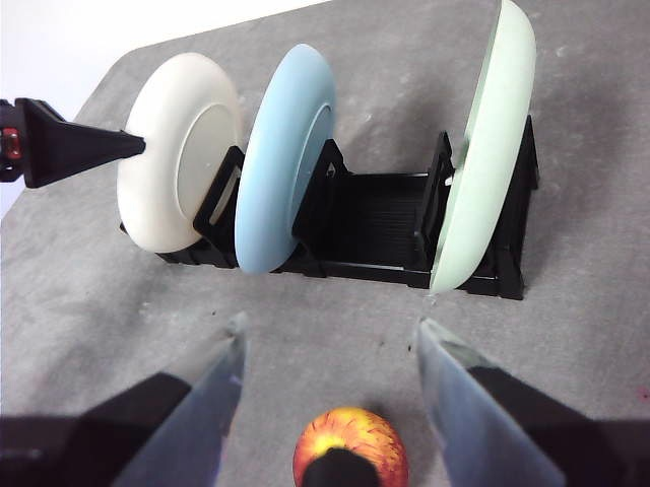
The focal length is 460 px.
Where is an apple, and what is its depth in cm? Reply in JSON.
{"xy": [355, 430], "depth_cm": 29.0}
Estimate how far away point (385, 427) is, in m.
0.301
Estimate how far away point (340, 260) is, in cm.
42.4
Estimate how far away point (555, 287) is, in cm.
34.7
